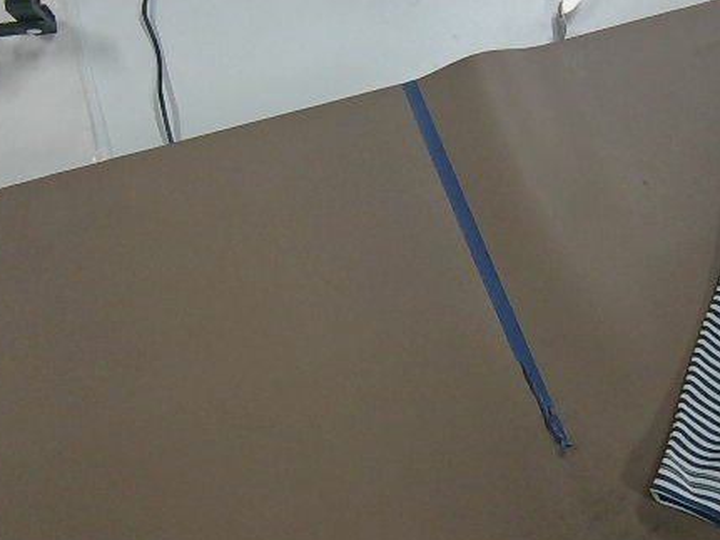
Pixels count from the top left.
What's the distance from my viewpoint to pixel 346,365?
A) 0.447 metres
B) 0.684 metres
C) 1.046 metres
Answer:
A) 0.447 metres
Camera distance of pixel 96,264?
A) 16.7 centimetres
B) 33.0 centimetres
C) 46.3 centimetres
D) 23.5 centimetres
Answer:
C) 46.3 centimetres
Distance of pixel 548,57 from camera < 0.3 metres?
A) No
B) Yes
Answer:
A) No
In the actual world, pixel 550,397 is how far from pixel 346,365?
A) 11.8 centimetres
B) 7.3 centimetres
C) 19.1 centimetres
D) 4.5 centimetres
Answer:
A) 11.8 centimetres
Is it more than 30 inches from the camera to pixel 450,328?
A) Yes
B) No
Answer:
B) No
